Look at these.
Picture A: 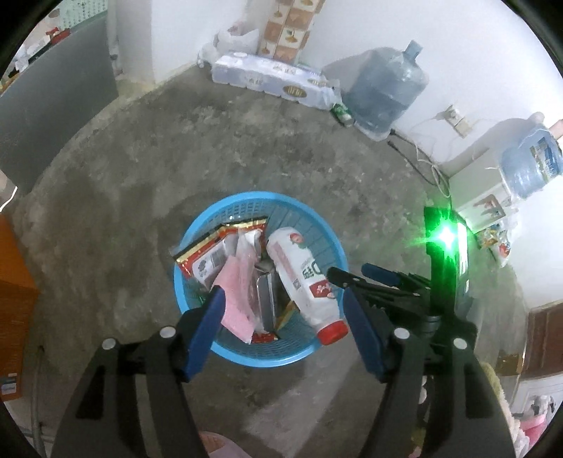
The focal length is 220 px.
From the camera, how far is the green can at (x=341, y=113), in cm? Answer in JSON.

{"answer_cm": 77.0}

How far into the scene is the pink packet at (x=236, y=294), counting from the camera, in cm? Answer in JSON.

{"answer_cm": 29.9}

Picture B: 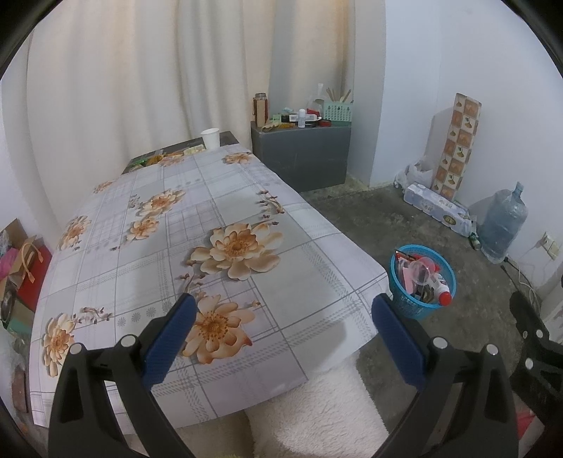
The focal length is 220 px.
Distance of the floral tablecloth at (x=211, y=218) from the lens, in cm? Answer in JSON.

{"answer_cm": 35.7}

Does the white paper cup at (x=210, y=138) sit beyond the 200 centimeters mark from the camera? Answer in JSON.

{"answer": false}

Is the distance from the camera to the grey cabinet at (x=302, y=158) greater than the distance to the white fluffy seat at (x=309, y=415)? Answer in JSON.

{"answer": true}

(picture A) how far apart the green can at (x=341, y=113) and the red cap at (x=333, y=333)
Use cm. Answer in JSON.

{"answer_cm": 83.6}

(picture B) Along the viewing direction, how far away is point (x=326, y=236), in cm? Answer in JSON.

{"answer_cm": 34.4}

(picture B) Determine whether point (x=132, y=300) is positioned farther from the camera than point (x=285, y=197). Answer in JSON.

{"answer": false}

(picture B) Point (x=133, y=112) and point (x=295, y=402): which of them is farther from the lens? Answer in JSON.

{"answer": "point (x=133, y=112)"}

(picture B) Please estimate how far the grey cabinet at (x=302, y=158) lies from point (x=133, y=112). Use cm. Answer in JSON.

{"answer_cm": 91.9}

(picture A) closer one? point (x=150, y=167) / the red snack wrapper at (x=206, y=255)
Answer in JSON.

{"answer": "red snack wrapper at (x=206, y=255)"}

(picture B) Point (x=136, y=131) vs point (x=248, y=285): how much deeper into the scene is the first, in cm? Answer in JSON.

{"answer_cm": 50.7}

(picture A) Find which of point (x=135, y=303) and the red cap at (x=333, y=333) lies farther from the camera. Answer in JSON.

{"answer": "point (x=135, y=303)"}

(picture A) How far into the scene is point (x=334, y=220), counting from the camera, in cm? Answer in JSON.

{"answer_cm": 61.8}

